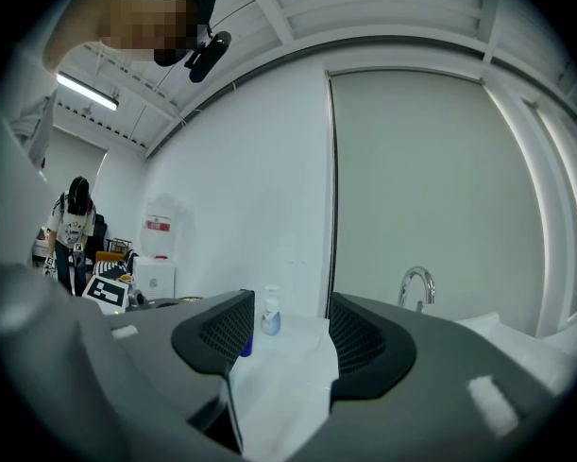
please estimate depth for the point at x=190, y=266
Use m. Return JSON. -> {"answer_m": 0.823}
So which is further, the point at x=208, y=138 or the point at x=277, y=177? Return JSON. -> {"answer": "point at x=208, y=138"}
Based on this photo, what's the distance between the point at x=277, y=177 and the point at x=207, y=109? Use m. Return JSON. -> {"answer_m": 1.754}
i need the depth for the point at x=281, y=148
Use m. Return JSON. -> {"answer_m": 0.682}
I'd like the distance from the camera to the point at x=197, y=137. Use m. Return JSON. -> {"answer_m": 1.194}
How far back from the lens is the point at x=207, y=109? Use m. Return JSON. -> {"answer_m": 1.329}
